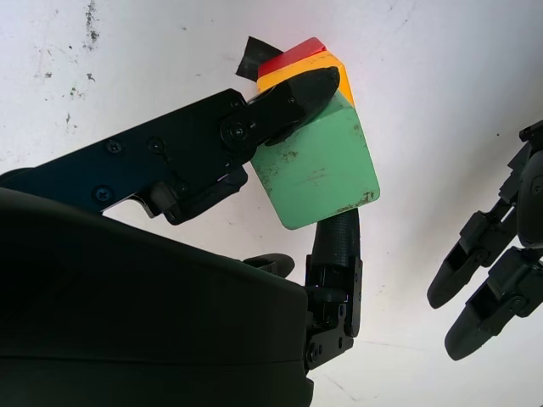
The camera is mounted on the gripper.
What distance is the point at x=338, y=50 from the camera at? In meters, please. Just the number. 0.253
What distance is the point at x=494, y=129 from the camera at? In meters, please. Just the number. 0.294
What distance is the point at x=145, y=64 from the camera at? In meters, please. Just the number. 0.250
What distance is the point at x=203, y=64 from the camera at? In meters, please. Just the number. 0.253
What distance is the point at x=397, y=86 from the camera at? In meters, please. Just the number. 0.270
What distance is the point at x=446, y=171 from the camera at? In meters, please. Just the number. 0.317
